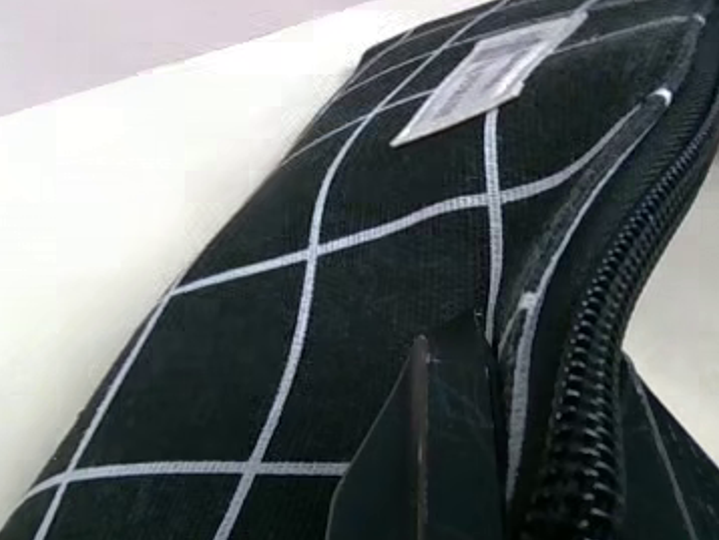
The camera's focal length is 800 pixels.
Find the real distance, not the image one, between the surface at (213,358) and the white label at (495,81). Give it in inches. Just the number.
3.0
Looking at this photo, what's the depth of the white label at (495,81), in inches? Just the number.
6.2
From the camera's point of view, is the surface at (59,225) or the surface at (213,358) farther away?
surface at (59,225)
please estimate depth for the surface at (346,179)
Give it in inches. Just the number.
6.3
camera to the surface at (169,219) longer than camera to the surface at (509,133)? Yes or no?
yes
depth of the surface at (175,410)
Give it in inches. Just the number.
5.1
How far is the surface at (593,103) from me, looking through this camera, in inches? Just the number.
4.8
